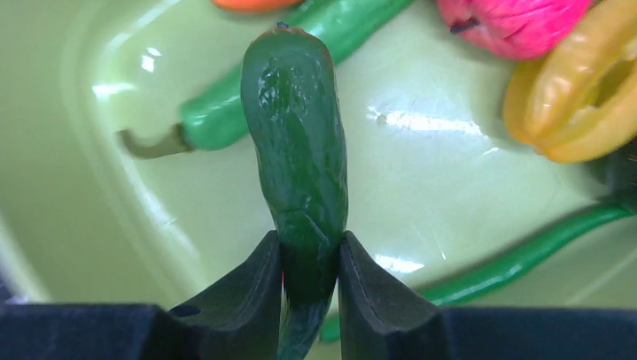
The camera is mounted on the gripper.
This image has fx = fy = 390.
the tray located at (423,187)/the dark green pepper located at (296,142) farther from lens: tray
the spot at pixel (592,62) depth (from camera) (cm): 16
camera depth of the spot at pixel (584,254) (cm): 21
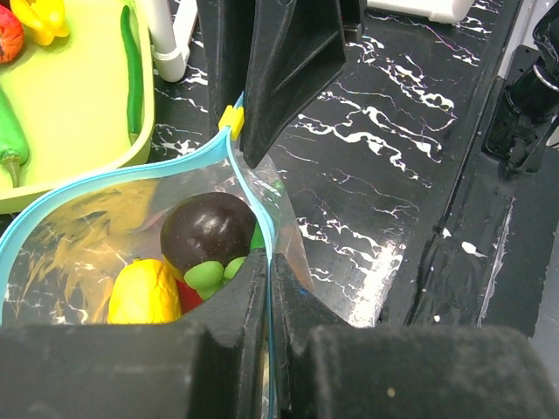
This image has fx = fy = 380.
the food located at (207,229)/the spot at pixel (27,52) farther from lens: spot at pixel (27,52)
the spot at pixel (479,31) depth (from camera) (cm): 55
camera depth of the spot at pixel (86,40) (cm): 48
